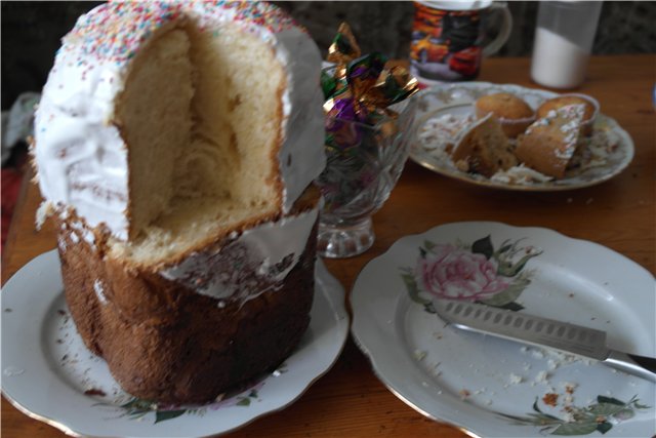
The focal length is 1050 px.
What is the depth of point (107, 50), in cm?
63.3
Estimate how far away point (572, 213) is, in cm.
89.9
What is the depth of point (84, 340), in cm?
72.9
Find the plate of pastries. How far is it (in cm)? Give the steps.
Position in the image: (519, 137)
Endpoints: (416, 125), (631, 150)
Span in pixels = √((631 - 416)² + (150 - 125)²) = 216 px
Actual span ≈ 19.3 cm
Depth = focal length · actual span / span in pixels = 1050 · 19.3 / 216 = 93.8 cm
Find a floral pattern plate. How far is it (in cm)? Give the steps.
Position in the image: (533, 96)
Endpoints: (416, 117), (629, 162)
Span in pixels = √((629 - 416)² + (162 - 117)²) = 218 px
Actual span ≈ 20.4 cm
Depth = focal length · actual span / span in pixels = 1050 · 20.4 / 218 = 98.3 cm
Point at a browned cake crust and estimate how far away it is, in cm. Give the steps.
Position in the image: (178, 324)
Endpoints: (68, 304), (297, 343)
Span in pixels = √((297 - 68)² + (343 - 304)²) = 232 px
Actual span ≈ 15.3 cm
Depth = focal length · actual span / span in pixels = 1050 · 15.3 / 232 = 69.2 cm
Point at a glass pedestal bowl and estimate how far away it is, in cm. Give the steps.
Position in the image: (359, 180)
Endpoints: (330, 255), (404, 102)
Span in pixels = √((404 - 330)² + (255 - 102)²) = 170 px
Actual span ≈ 13.0 cm
Depth = focal length · actual span / span in pixels = 1050 · 13.0 / 170 = 80.3 cm
